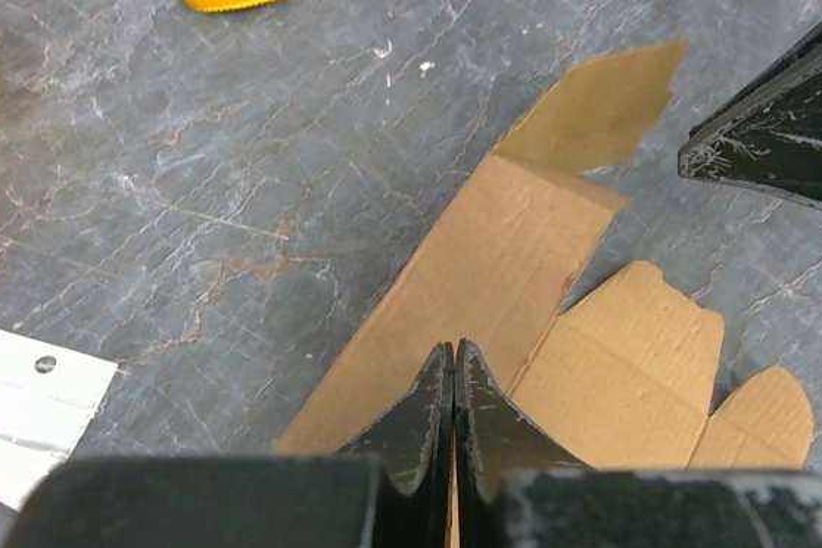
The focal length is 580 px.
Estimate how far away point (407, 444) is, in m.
0.08
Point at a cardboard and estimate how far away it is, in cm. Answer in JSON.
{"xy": [612, 374], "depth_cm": 28.0}
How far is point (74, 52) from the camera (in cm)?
28.1
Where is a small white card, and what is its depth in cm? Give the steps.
Position in the image: (43, 389)
Edge pixels: (6, 505), (53, 345)
Apparent span = √((53 - 6)² + (505 - 345)²) = 167 px
Real span ≈ 6.3 cm
Depth = focal length · real span / apparent span = 580 · 6.3 / 167 = 21.9 cm
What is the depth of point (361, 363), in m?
0.17
